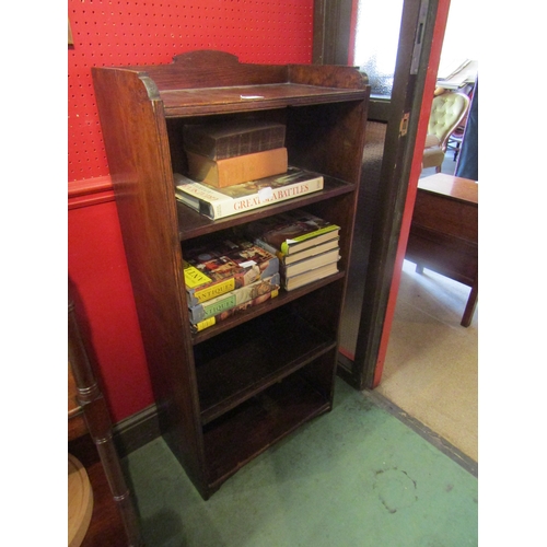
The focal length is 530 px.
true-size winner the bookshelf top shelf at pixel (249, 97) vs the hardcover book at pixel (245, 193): the bookshelf top shelf
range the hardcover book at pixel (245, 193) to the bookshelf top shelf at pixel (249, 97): 0.22 m
